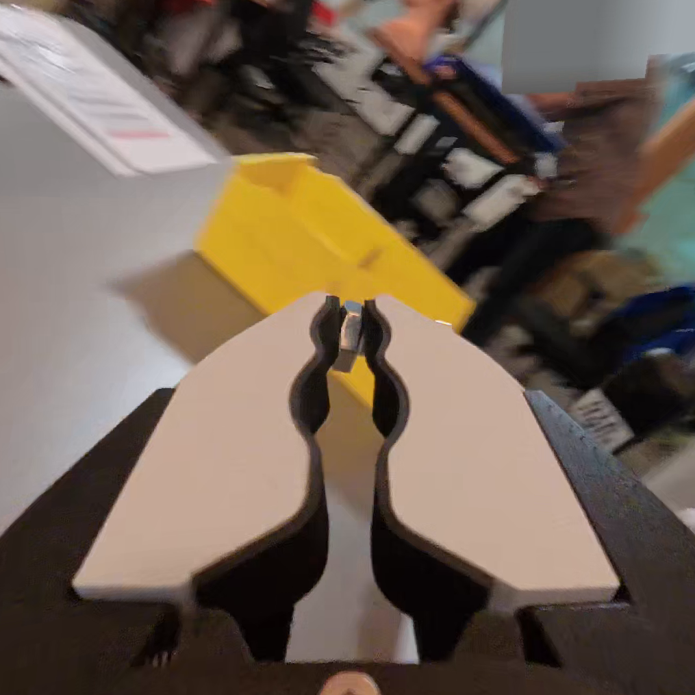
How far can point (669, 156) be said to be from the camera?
8.396 ft

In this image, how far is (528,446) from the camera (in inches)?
3.24

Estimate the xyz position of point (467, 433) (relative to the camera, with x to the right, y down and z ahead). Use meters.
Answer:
(0.019, 0.013, 0.085)

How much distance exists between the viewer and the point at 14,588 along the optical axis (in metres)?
0.066

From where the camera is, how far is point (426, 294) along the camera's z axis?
689mm

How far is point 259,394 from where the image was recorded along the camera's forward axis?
93mm

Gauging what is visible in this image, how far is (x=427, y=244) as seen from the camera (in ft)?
9.906

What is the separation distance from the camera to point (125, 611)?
6.4 cm

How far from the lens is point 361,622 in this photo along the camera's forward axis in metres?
0.360

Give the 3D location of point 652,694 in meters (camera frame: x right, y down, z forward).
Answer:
(0.030, 0.034, 0.055)

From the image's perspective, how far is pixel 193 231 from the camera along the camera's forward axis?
577 mm

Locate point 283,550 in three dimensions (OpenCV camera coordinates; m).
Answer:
(-0.008, 0.025, 0.070)
